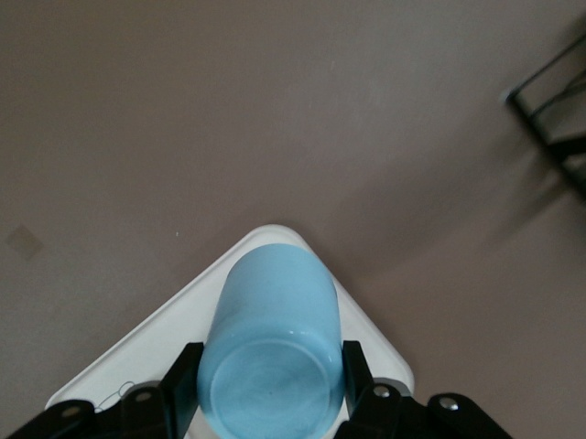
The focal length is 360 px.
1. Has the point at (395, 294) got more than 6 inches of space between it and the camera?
yep
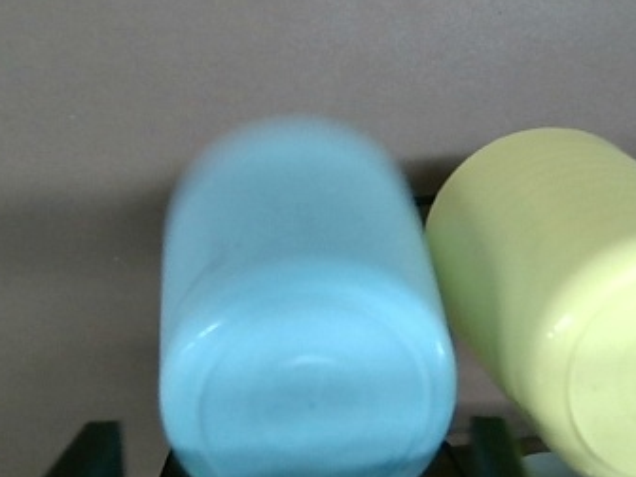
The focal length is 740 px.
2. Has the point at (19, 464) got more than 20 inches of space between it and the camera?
nope
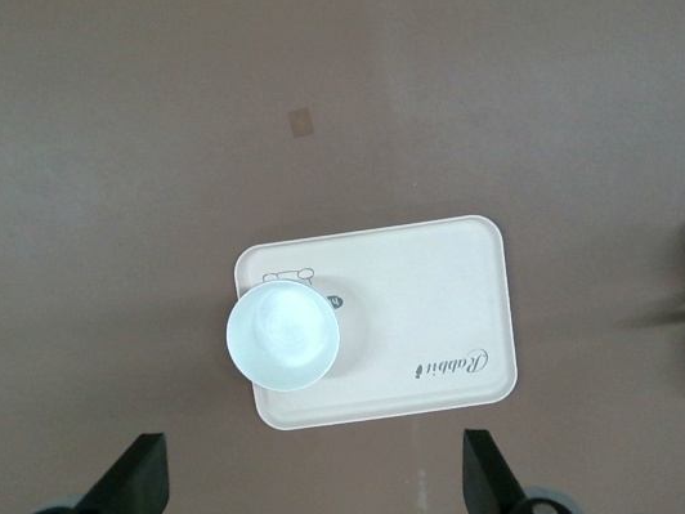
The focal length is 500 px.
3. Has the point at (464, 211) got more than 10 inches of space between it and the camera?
yep
